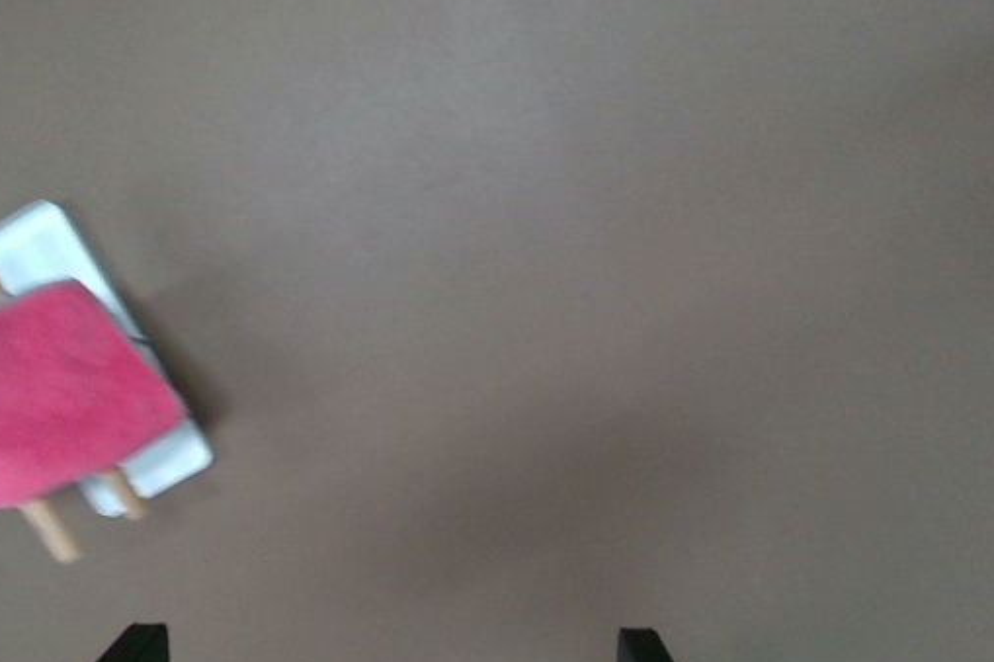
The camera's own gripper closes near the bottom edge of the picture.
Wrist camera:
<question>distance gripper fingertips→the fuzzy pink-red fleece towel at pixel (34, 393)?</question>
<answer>About 41.9 cm</answer>
